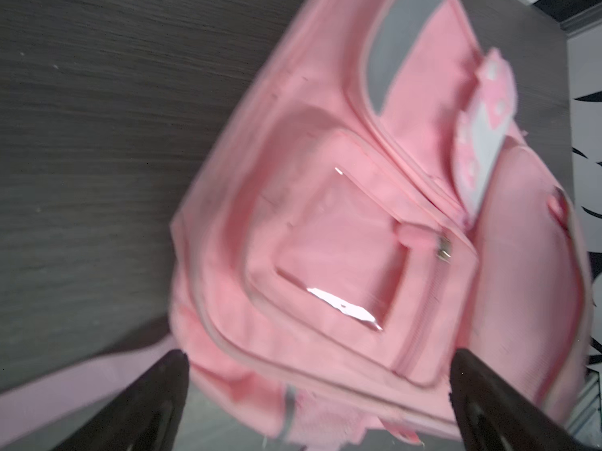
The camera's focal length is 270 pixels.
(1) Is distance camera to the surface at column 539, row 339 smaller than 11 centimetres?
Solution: no
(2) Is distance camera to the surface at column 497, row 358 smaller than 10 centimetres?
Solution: no
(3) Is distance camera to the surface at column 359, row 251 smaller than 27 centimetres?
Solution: yes
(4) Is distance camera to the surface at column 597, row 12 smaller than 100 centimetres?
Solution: yes
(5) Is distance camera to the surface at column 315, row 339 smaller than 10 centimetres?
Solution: no
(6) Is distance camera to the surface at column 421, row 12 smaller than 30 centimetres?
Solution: yes
